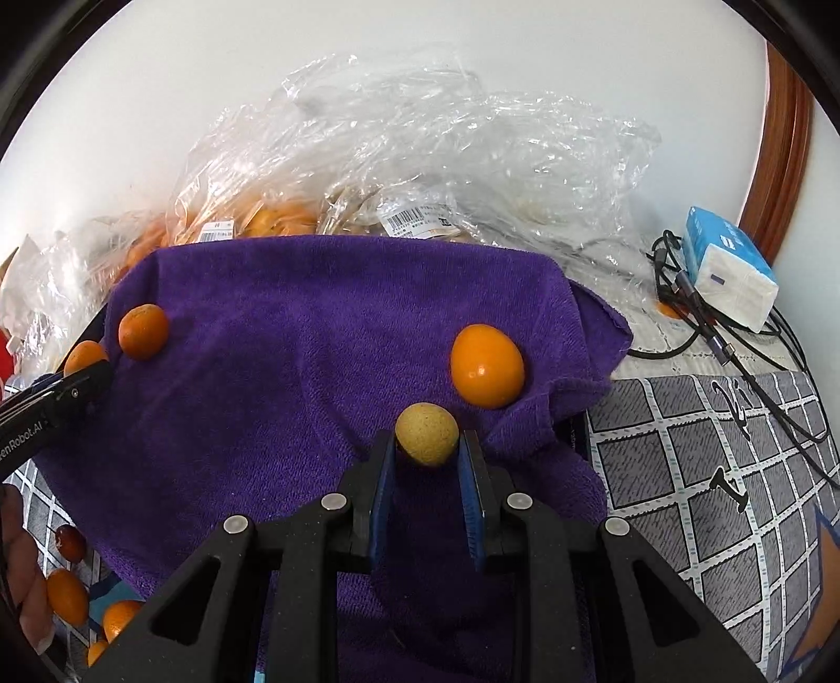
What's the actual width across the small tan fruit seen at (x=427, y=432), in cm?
2.3 cm
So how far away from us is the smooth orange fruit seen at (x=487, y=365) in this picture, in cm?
12.9 cm
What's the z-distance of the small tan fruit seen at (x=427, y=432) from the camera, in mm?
109 mm
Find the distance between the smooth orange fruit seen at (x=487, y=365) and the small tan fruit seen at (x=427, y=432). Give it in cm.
3.9 cm
